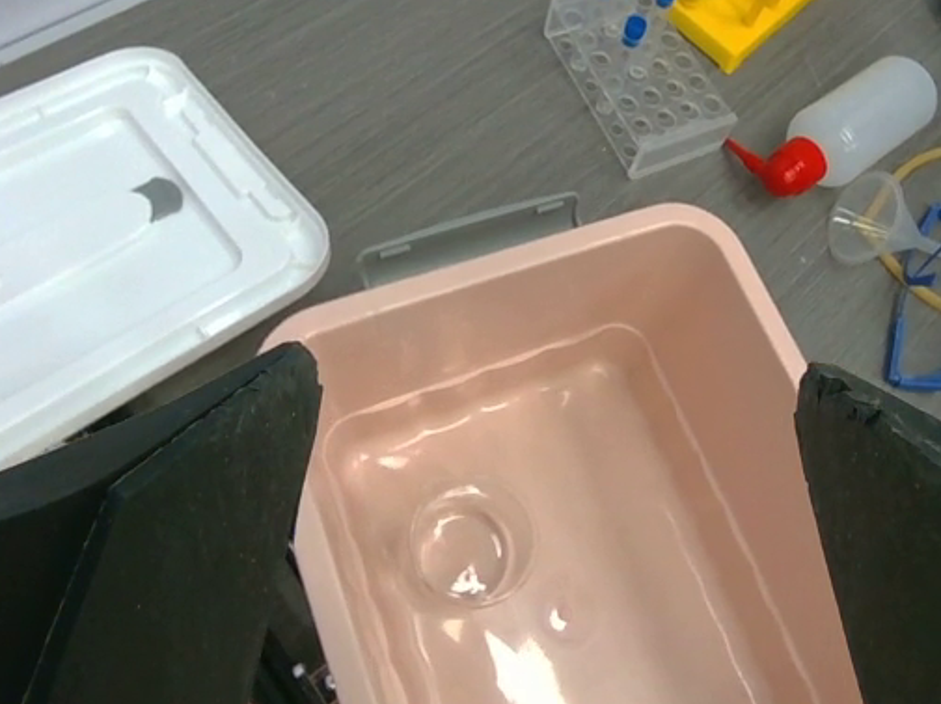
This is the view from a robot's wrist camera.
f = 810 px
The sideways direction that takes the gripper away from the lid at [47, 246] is right.
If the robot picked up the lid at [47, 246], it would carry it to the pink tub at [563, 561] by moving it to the right in the frame.
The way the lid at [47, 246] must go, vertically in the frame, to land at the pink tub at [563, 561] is down.
